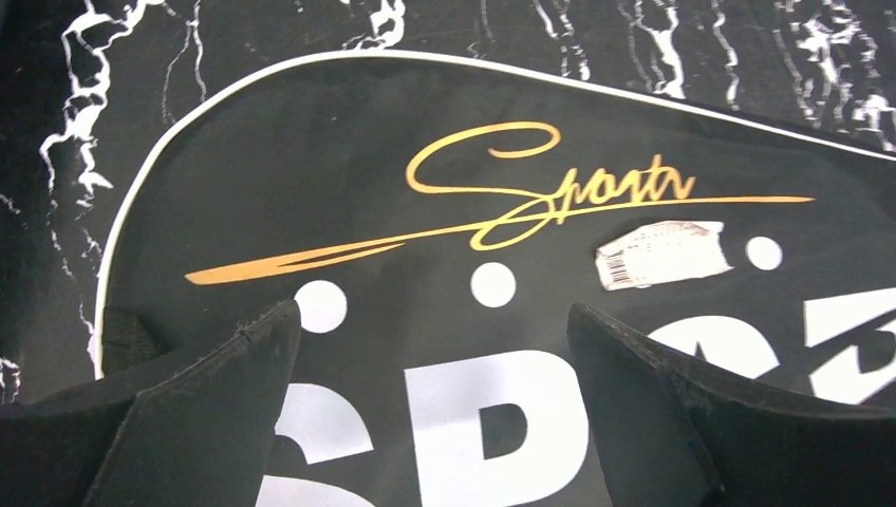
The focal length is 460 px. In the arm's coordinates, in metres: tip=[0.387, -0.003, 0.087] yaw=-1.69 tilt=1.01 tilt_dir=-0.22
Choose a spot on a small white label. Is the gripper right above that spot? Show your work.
Small white label: pixel (667, 252)
Spot straight below the gripper: (418, 312)
Gap right in the picture: about 0.111 m
Gap up in the picture: about 0.026 m
Picture right, in the arm's axes = (cos(yaw), sin(yaw)) = (cos(-1.69), sin(-1.69)) = (-0.119, -0.993)
Picture up, in the arm's axes = (-sin(yaw), cos(yaw)) = (0.993, -0.119)
Move = gap right * picture right + gap up * picture up = 0.111 * (-0.119, -0.993) + 0.026 * (0.993, -0.119) = (0.013, -0.113) m
New position = tip + move = (0.387, -0.003) + (0.013, -0.113) = (0.400, -0.116) m
Distance to move = sqrt(0.013^2 + (-0.113)^2) = 0.114 m
Lined up (within 0.02 m)? 0.114 >= 0.02, so no
